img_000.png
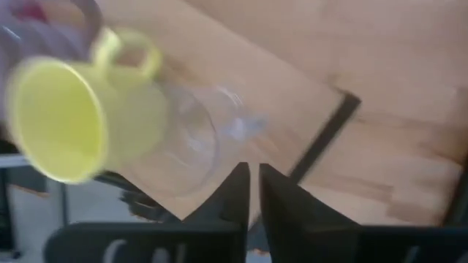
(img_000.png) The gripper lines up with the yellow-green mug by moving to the left.
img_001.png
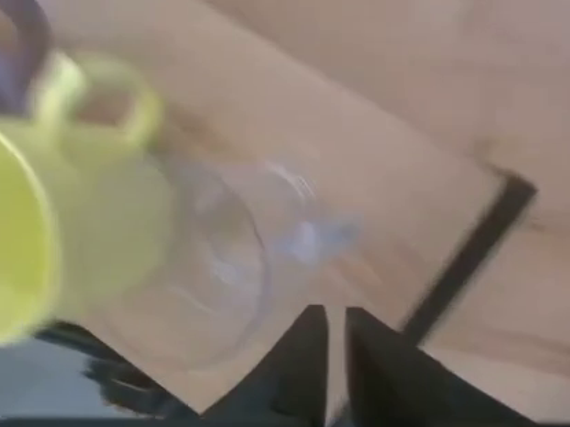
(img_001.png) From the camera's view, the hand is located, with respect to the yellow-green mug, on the right.
